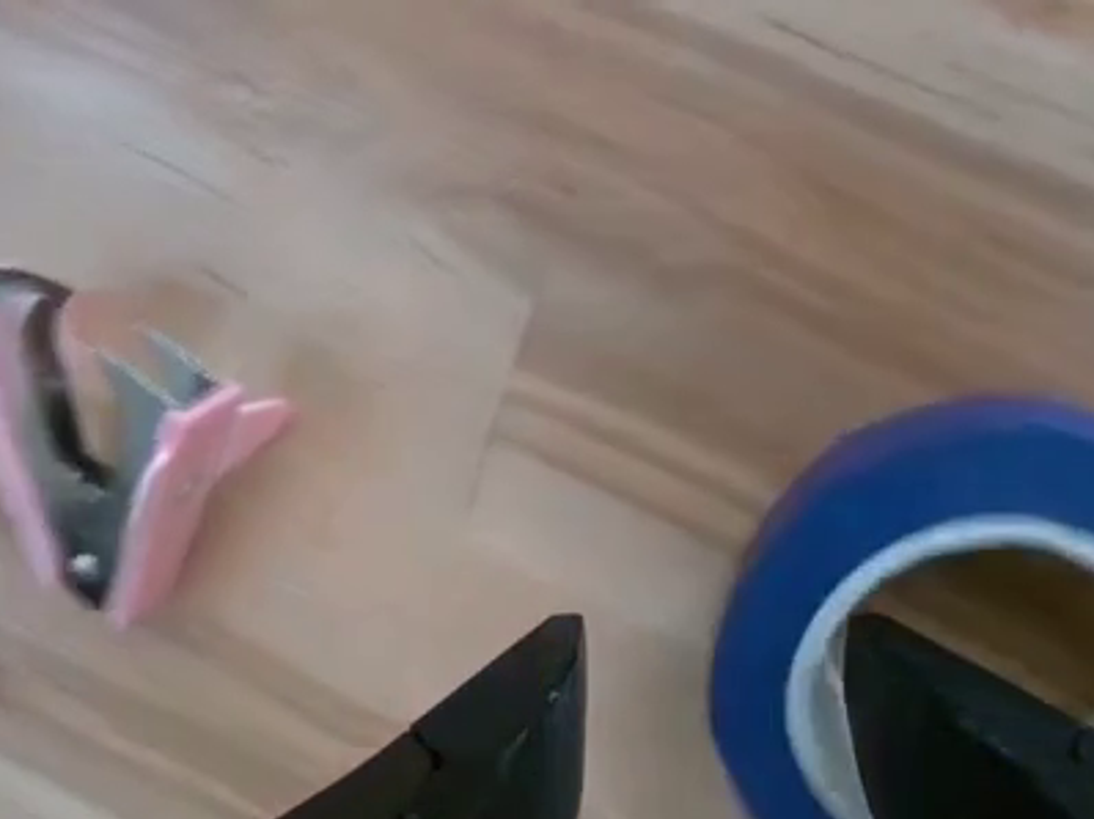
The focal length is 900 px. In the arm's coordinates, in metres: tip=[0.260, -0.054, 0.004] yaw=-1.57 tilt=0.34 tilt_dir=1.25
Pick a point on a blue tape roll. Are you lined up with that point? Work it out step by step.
Blue tape roll: pixel (1012, 638)
Where the gripper would land: (726, 652)
Offset right in the picture ≈ 0.034 m
Offset up in the picture ≈ -0.004 m
Picture right, in the arm's axes = (cos(yaw), sin(yaw)) = (cos(-1.57), sin(-1.57)) = (0.001, -1.000)
Picture up, in the arm's axes = (-sin(yaw), cos(yaw)) = (1.000, 0.001)
Move = offset right × picture right + offset up × picture up = 0.034 × (0.001, -1.000) + (-0.004) × (1.000, 0.001) = (-0.004, -0.034) m
New position = tip + move = (0.260, -0.054) + (-0.004, -0.034) = (0.256, -0.088) m
Distance to move = √((-0.004)² + (-0.034)²) = 0.034 m
Lined up (within 0.02 m)? 0.034 ≥ 0.02, so no
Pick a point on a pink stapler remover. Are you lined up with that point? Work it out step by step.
Pink stapler remover: pixel (83, 463)
Where the gripper would land: (726, 652)
Offset right in the picture ≈ -0.104 m
Offset up in the picture ≈ 0.015 m
Picture right, in the arm's axes = (cos(yaw), sin(yaw)) = (cos(-1.57), sin(-1.57)) = (0.001, -1.000)
Picture up, in the arm's axes = (-sin(yaw), cos(yaw)) = (1.000, 0.001)
Move = offset right × picture right + offset up × picture up = -0.104 × (0.001, -1.000) + 0.015 × (1.000, 0.001) = (0.015, 0.104) m
New position = tip + move = (0.260, -0.054) + (0.015, 0.104) = (0.275, 0.050) m
Distance to move = √(0.015² + 0.104²) = 0.105 m
Lined up (within 0.02 m)? 0.105 ≥ 0.02, so no
